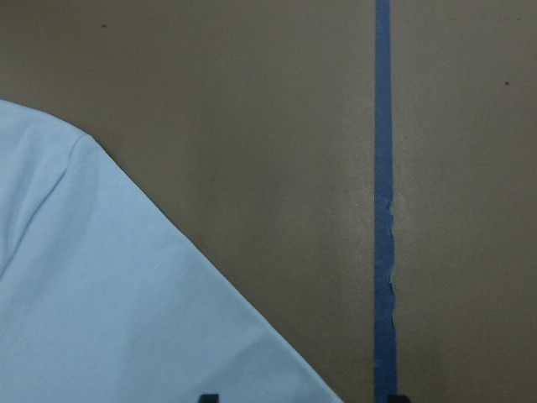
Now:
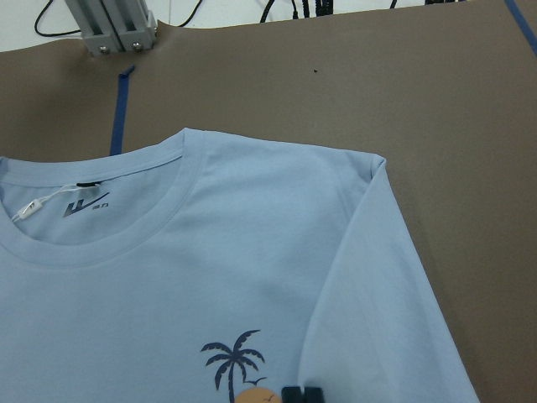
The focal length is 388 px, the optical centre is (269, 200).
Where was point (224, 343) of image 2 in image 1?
out of view
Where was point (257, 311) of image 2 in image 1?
out of view
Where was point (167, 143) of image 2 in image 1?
out of view
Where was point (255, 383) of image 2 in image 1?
out of view
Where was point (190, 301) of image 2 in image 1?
out of view
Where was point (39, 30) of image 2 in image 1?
out of view
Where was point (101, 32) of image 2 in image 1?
out of view
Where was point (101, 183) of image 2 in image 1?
out of view
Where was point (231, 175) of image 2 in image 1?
out of view
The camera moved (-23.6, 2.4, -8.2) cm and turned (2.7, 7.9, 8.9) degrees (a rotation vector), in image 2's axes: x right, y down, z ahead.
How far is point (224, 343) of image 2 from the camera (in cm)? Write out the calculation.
In image 1: out of view, so can't triangulate
Depth ≈ 25.8 cm
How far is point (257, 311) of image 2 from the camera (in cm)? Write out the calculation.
In image 1: out of view, so can't triangulate
Depth ≈ 26.8 cm
